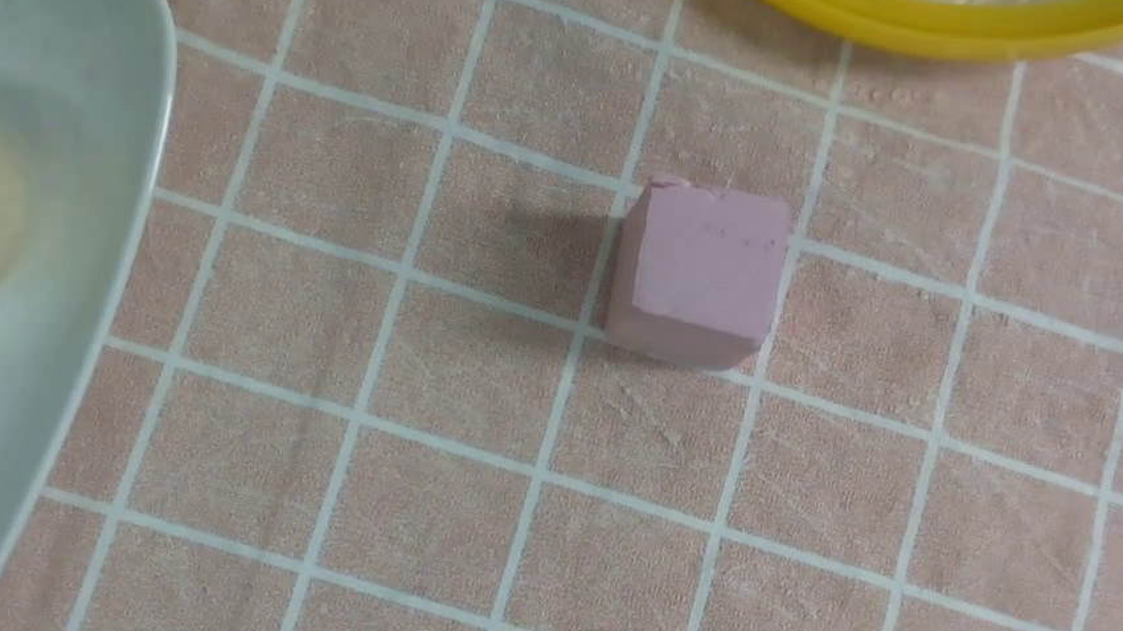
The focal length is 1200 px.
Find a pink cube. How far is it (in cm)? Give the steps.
Location: (701, 259)
Edges: (678, 363), (716, 190)
Apparent size = √((716 - 678)² + (363 - 190)²) = 177 px
Physical size ≈ 4.4 cm
Distance from the camera = focal length · physical size / apparent size = 1200 · 4.4 / 177 = 29.8 cm
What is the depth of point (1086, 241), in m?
0.326
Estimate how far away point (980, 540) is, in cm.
31.1
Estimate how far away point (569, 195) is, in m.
0.318
